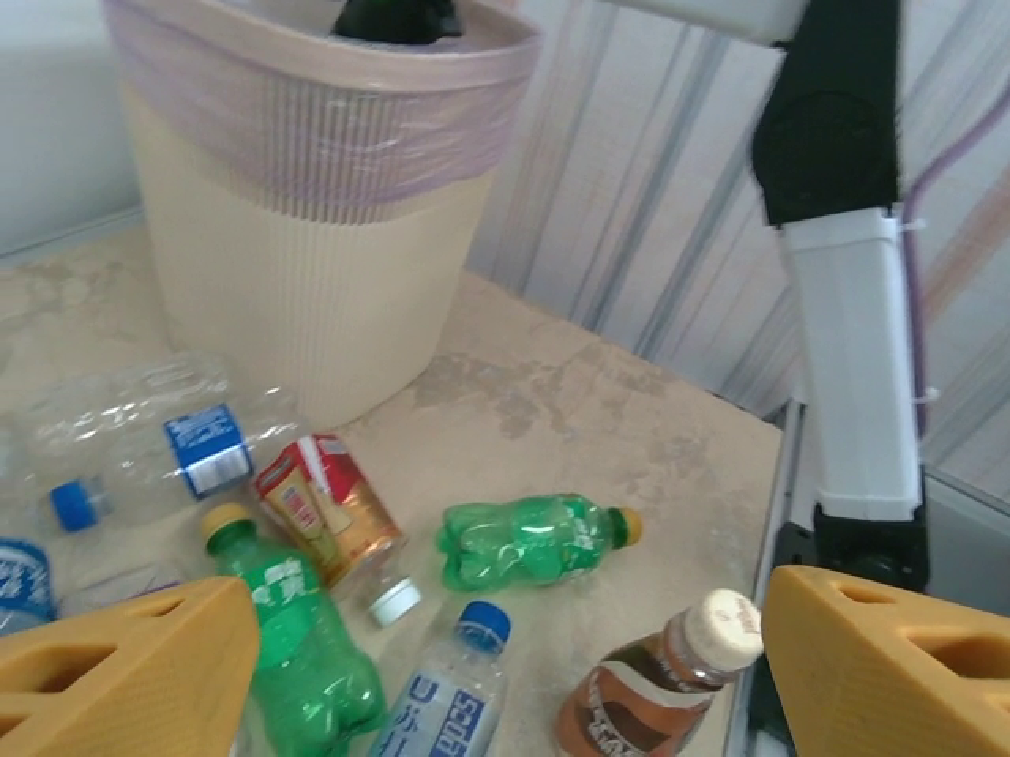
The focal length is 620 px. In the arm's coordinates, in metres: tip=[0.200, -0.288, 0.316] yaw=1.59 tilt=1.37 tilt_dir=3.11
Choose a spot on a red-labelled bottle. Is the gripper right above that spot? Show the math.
Red-labelled bottle: at (324, 505)
Going straight down, the gripper lands: below the picture
Gap right in the picture: about -0.055 m
Gap up in the picture: about 0.199 m
Picture right, in the arm's axes = (cos(yaw), sin(yaw)) = (cos(1.59), sin(1.59)) = (-0.019, 1.000)
Picture up, in the arm's axes = (-sin(yaw), cos(yaw)) = (-1.000, -0.019)
Move = gap right * picture right + gap up * picture up = -0.055 * (-0.019, 1.000) + 0.199 * (-1.000, -0.019) = (-0.198, -0.059) m
New position = tip + move = (0.200, -0.288) + (-0.198, -0.059) = (0.002, -0.347) m
Distance to move = sqrt((-0.198)^2 + (-0.059)^2) = 0.207 m
Lined up (within 0.02 m)? 0.207 >= 0.02, so no
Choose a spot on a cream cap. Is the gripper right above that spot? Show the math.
Cream cap: at (725, 631)
Going straight down, the gripper lands: below the picture
Gap right in the picture: about 0.133 m
Gap up in the picture: about 0.087 m
Picture right, in the arm's axes = (cos(yaw), sin(yaw)) = (cos(1.59), sin(1.59)) = (-0.019, 1.000)
Picture up, in the arm's axes = (-sin(yaw), cos(yaw)) = (-1.000, -0.019)
Move = gap right * picture right + gap up * picture up = 0.133 * (-0.019, 1.000) + 0.087 * (-1.000, -0.019) = (-0.090, 0.131) m
New position = tip + move = (0.200, -0.288) + (-0.090, 0.131) = (0.110, -0.157) m
Distance to move = sqrt((-0.090)^2 + 0.131^2) = 0.159 m
Lined up (within 0.02 m)? 0.159 >= 0.02, so no
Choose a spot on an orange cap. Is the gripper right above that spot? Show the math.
Orange cap: at (632, 527)
Going straight down, the gripper lands: below the picture
Gap right in the picture: about 0.168 m
Gap up in the picture: about 0.246 m
Picture right, in the arm's axes = (cos(yaw), sin(yaw)) = (cos(1.59), sin(1.59)) = (-0.019, 1.000)
Picture up, in the arm's axes = (-sin(yaw), cos(yaw)) = (-1.000, -0.019)
Move = gap right * picture right + gap up * picture up = 0.168 * (-0.019, 1.000) + 0.246 * (-1.000, -0.019) = (-0.249, 0.163) m
New position = tip + move = (0.200, -0.288) + (-0.249, 0.163) = (-0.049, -0.125) m
Distance to move = sqrt((-0.249)^2 + 0.163^2) = 0.298 m
Lined up (within 0.02 m)? 0.298 >= 0.02, so no
